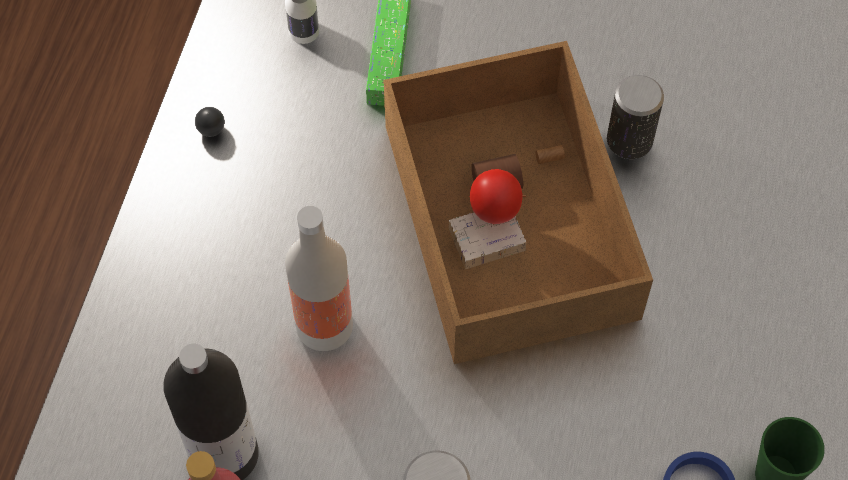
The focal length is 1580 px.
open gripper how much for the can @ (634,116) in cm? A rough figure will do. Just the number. 6
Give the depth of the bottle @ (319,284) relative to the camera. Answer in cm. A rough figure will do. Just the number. 192
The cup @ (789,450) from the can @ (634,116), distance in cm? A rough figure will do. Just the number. 49
